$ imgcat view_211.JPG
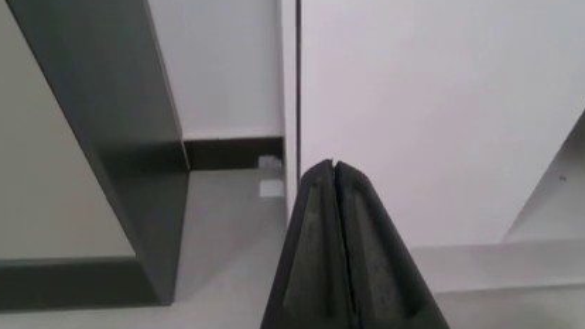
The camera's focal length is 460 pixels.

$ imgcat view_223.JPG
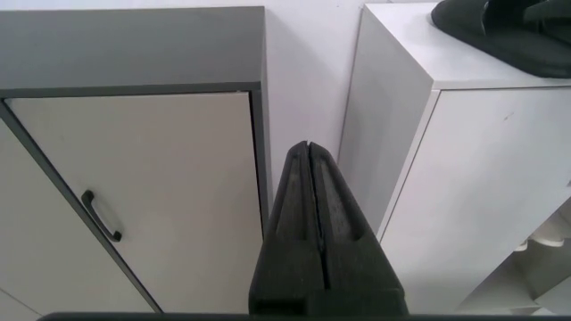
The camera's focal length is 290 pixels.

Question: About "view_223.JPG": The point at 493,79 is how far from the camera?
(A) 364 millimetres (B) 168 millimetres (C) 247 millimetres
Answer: (C)

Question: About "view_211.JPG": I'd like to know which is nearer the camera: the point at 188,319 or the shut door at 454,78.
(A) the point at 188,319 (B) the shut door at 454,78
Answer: (B)

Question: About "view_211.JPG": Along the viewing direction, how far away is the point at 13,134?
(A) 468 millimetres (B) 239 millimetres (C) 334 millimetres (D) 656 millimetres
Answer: (C)

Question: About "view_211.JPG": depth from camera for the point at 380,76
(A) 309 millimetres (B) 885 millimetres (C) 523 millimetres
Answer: (A)

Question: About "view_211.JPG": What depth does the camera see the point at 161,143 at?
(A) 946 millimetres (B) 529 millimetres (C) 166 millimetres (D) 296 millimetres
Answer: (B)

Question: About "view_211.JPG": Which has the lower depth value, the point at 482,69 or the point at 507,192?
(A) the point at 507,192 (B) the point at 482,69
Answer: (B)

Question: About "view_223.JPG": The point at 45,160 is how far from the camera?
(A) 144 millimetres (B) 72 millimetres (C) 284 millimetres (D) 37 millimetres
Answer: (C)

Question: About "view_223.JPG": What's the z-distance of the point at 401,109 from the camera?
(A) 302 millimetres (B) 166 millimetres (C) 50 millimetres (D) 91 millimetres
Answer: (A)

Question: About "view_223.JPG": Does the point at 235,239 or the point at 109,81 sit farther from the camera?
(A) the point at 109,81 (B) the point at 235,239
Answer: (B)

